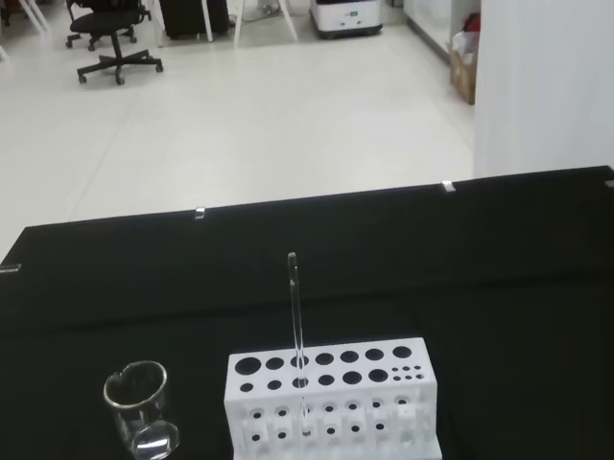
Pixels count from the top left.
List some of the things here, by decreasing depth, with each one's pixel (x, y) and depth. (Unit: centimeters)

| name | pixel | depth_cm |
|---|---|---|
| black office chair | [108, 17] | 358.1 |
| cardboard box | [463, 69] | 334.9 |
| glass beaker | [135, 396] | 68.3 |
| white robot base | [375, 400] | 64.3 |
| glass stirring rod | [292, 258] | 56.7 |

